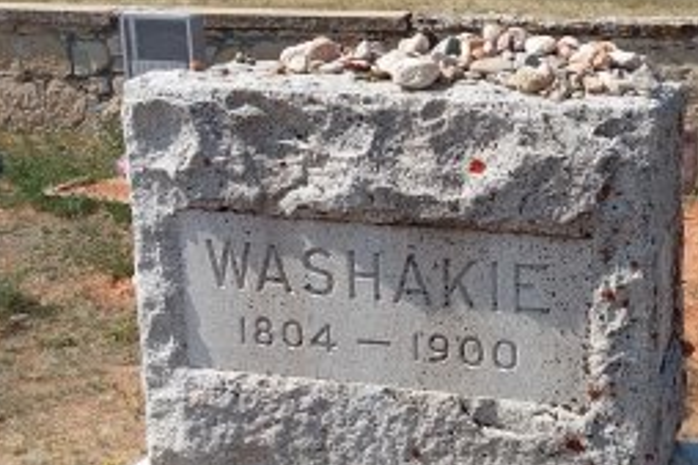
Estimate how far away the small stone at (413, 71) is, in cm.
319.5
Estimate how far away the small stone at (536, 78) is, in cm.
317.0
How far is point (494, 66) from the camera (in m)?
3.316
